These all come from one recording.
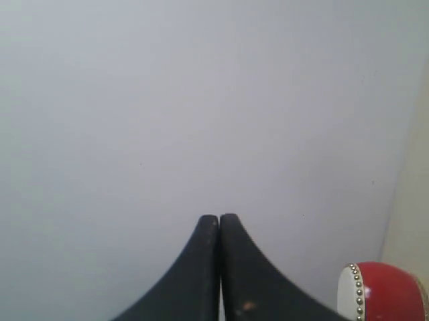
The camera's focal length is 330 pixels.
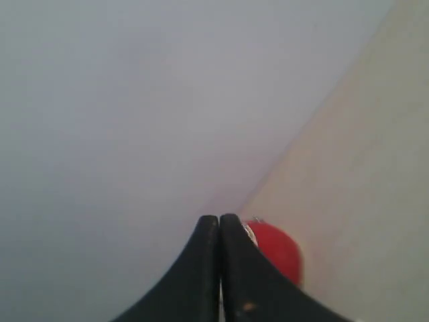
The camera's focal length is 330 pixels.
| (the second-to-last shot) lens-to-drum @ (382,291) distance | 48.8 cm |
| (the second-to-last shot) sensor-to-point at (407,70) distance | 59.3 cm |
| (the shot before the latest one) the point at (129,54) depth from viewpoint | 59.6 cm |
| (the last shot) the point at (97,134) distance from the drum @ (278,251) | 30.6 cm |
